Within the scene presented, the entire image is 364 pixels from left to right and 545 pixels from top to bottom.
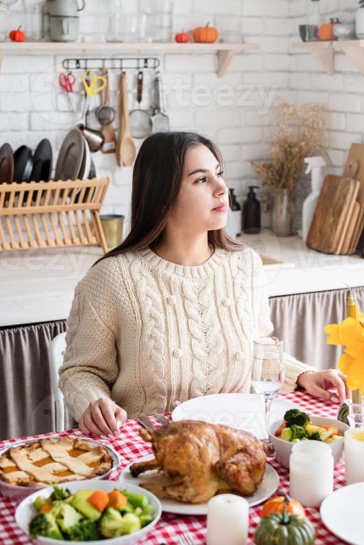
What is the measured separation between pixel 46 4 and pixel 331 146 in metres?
1.27

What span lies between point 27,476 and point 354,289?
201 cm

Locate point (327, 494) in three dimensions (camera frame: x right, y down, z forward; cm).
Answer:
(23, 35, 129)

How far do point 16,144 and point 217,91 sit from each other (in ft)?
2.95

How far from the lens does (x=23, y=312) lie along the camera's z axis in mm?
2618

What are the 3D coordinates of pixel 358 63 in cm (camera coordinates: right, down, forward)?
(67, -79, 311)

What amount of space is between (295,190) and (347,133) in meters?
0.44

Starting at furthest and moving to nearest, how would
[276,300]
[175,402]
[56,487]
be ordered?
[276,300], [175,402], [56,487]

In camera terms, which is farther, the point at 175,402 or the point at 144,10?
the point at 144,10

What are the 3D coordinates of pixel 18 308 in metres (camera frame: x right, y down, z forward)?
(-0.51, 0.11, 2.61)

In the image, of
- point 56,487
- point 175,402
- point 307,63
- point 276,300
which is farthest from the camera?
point 307,63

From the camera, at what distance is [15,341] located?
2638 mm

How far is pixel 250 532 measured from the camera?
120 cm

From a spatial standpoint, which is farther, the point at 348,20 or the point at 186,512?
the point at 348,20

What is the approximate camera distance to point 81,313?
6.14ft

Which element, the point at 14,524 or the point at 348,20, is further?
the point at 348,20

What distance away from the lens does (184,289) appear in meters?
1.90

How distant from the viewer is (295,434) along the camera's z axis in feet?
4.69

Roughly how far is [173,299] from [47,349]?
0.92 meters

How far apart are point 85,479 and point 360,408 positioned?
1.74 ft

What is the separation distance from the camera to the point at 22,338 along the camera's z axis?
2638 mm

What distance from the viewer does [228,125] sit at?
11.7ft

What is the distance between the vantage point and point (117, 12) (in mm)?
3225
